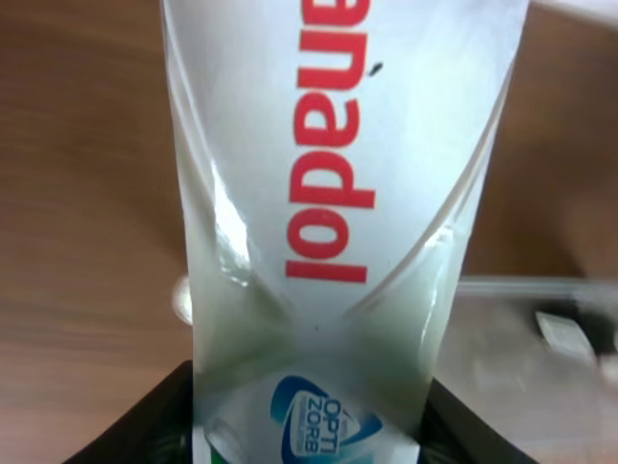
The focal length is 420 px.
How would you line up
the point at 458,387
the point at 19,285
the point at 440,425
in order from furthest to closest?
the point at 458,387, the point at 19,285, the point at 440,425

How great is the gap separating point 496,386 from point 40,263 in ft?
1.494

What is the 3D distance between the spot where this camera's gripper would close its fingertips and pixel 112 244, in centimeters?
31.5

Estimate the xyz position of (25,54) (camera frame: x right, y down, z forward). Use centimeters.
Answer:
(-23.9, -14.9, 34.5)

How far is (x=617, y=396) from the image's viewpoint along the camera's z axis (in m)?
0.474

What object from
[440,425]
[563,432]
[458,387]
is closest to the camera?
[440,425]

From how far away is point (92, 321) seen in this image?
1.169 feet

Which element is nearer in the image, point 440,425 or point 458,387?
point 440,425

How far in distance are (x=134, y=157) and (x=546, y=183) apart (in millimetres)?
419

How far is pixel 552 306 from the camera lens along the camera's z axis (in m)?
0.454

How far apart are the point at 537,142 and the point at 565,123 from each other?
43mm

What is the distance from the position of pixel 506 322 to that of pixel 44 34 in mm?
516

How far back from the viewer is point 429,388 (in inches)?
2.99

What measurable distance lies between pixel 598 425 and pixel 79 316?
21.82 inches

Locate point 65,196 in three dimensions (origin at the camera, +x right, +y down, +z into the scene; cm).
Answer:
(-20.8, -3.0, 35.2)

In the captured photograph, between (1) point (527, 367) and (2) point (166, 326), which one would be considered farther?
(1) point (527, 367)

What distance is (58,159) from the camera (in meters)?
0.351

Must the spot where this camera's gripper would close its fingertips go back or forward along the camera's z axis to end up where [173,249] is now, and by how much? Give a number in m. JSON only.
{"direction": "forward", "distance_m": 0.276}

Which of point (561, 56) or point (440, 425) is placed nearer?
point (440, 425)

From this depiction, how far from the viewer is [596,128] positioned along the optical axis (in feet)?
1.533

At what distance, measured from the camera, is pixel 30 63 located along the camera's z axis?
0.346 m

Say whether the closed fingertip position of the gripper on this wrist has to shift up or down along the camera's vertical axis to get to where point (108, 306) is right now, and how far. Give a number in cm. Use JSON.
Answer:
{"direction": "down", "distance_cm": 3.0}

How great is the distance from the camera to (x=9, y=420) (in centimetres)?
34.2

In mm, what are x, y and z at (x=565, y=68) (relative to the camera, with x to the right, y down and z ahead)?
(282, -179, 459)

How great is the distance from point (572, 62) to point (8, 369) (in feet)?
2.070

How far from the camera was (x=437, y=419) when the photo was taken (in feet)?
0.222

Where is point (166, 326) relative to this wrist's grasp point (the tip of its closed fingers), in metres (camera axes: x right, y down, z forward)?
(-0.124, 0.050, 0.274)
